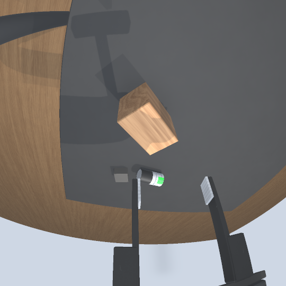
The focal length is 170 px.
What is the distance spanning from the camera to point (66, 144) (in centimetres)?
33.5

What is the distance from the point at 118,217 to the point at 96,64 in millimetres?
2779

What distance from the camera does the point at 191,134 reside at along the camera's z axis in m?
0.335

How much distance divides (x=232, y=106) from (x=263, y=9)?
0.200 meters

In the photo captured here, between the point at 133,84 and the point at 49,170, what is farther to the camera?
the point at 49,170

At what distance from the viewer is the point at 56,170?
5.466ft

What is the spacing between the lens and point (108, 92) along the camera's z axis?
0.261 meters

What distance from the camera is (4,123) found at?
46.05 inches

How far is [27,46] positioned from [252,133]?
128.2 centimetres

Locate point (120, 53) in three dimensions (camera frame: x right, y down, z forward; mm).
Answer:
(-32, -132, 218)

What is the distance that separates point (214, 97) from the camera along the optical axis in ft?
0.903

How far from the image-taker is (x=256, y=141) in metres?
0.361

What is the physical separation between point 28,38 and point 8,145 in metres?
1.177

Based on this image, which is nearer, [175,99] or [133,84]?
[133,84]

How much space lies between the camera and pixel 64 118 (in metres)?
0.289

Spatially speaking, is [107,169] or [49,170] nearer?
[107,169]

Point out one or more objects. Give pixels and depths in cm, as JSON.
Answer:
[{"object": "block", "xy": [146, 120], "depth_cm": 22.0}, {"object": "battery", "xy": [150, 177], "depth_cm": 38.6}]

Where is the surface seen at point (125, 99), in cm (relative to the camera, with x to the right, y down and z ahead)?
(-2.7, -6.9, 25.3)
